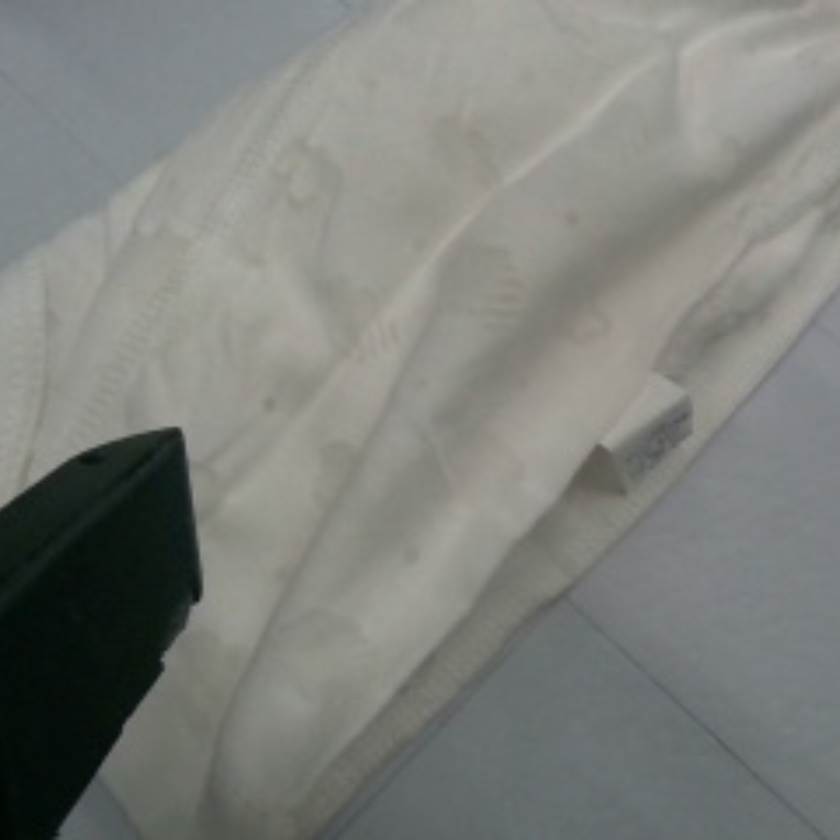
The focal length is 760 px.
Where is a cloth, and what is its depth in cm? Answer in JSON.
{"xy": [537, 201], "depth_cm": 14.7}
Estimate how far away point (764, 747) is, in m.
0.147
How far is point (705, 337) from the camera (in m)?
0.181
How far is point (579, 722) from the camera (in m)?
0.149
